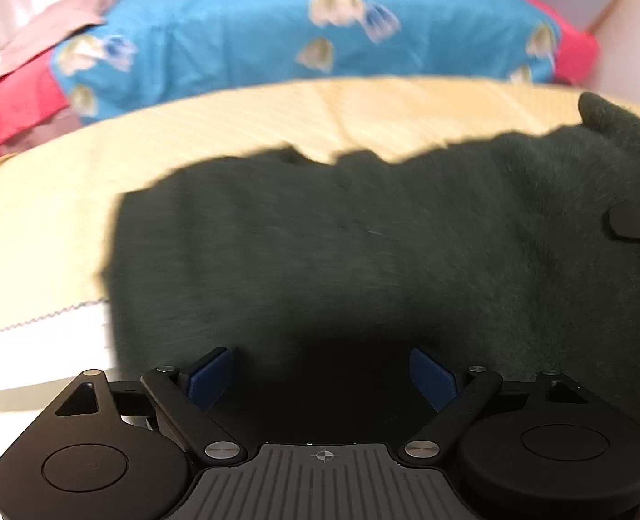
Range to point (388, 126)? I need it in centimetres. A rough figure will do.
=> 29
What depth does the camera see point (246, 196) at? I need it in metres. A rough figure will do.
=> 0.22
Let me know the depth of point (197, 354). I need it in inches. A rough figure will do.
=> 7
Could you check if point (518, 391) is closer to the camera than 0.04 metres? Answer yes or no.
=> no
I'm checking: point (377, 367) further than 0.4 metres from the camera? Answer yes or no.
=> no
